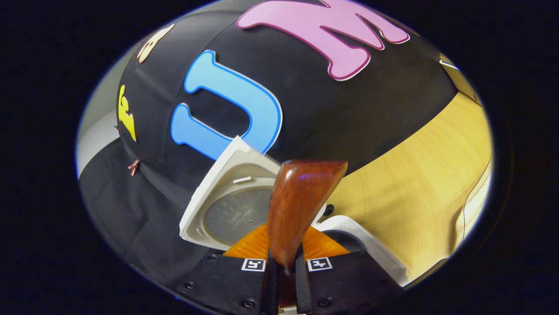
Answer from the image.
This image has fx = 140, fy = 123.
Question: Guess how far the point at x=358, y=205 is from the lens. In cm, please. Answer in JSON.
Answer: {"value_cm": 40.4}

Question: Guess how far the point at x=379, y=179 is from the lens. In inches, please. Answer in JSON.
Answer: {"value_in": 15.2}

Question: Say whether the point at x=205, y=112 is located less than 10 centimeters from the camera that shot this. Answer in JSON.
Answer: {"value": false}

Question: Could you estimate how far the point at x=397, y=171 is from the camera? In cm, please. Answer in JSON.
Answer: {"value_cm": 33.3}

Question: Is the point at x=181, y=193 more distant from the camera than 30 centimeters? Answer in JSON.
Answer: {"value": true}

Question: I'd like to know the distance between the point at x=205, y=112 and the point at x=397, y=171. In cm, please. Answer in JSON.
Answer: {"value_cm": 59.0}

